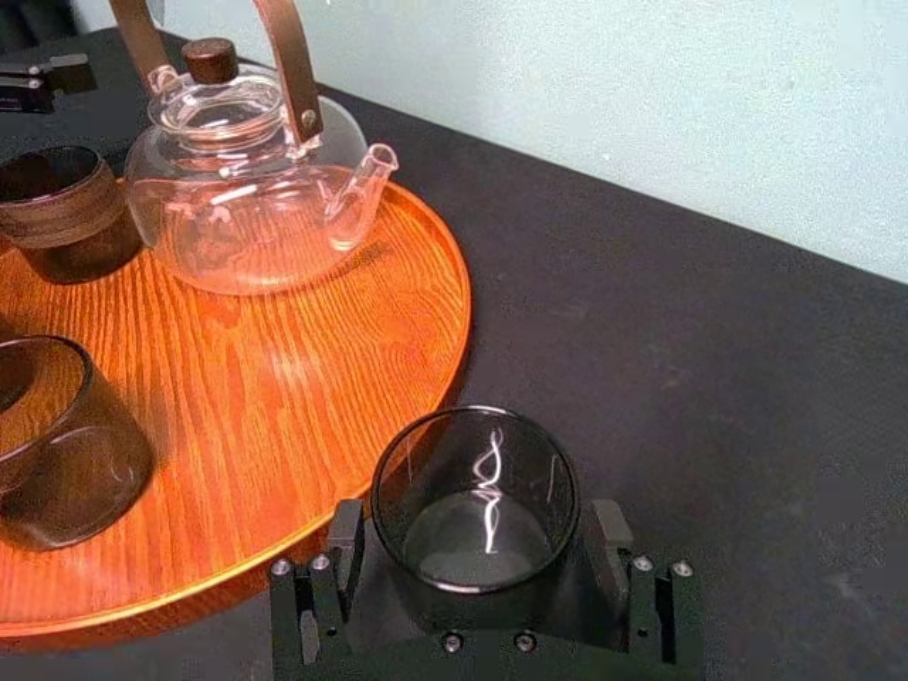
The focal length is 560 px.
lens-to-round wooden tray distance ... 268 millimetres.
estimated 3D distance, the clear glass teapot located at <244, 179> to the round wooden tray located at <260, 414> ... 121 millimetres.
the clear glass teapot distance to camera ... 286 millimetres.
